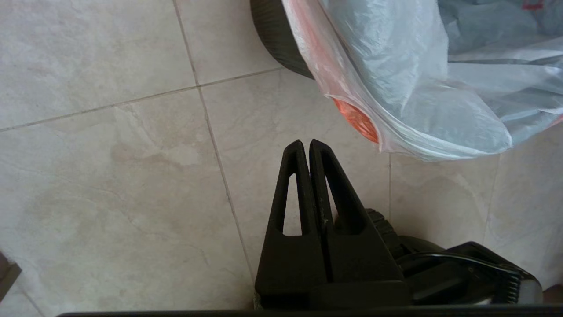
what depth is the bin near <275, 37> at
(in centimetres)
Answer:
31.5 centimetres
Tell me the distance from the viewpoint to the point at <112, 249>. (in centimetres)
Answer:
41.2 centimetres
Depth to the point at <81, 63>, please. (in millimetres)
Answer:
327 millimetres
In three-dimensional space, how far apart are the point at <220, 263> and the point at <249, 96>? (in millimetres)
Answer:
280 millimetres
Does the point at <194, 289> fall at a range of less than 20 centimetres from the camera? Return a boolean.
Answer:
false
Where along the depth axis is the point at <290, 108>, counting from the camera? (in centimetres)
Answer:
43.2 centimetres
